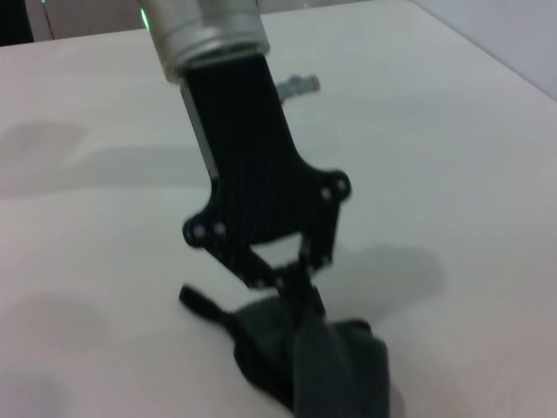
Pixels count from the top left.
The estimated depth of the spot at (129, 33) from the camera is 28 inches.
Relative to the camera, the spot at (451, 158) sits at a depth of 20 inches.
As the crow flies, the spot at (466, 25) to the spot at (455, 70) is 4 inches.
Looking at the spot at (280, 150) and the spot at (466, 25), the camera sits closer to the spot at (280, 150).
